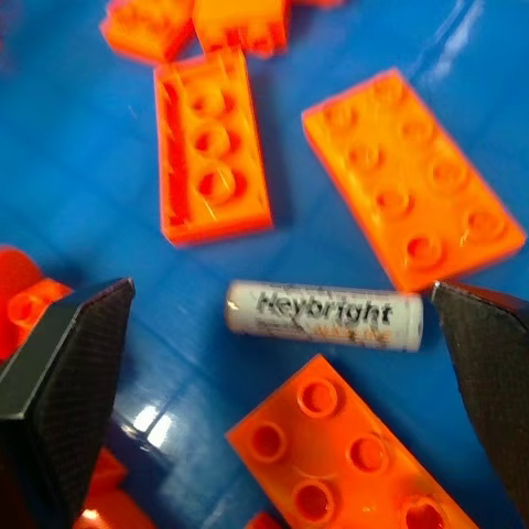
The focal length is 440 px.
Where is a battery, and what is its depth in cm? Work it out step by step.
Pixel: (323, 317)
Edge pixels: (226, 305), (422, 323)
Size in pixels = √((422 - 226)² + (323 - 305)²) = 197 px
Physical size ≈ 4.9 cm
Depth = focal length · physical size / size in pixels = 440 · 4.9 / 197 = 10.9 cm
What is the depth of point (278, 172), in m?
0.136
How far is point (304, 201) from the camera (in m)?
0.130
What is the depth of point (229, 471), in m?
0.109
